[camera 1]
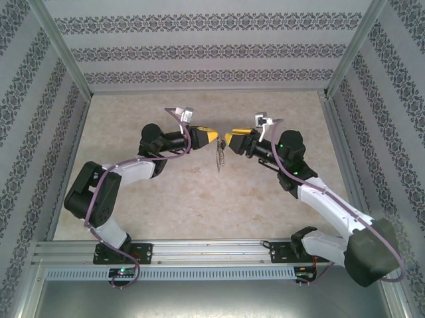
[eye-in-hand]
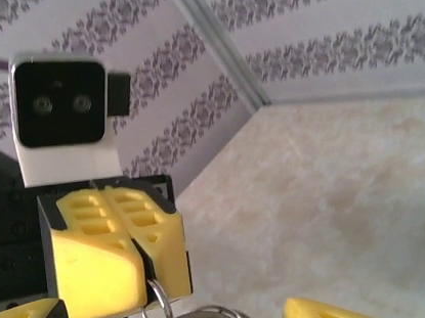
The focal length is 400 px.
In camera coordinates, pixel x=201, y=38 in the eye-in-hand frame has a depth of 33.9 inches.
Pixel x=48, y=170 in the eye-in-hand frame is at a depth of 7.3 inches.
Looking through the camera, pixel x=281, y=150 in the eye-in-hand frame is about 28.2 inches away.
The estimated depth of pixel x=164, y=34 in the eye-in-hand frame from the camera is 32.1 inches.
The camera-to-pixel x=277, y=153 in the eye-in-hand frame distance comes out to 28.1 inches.
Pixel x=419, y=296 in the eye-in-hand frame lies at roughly 14.9 inches from the camera.
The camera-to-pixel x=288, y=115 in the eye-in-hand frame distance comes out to 31.3 inches.
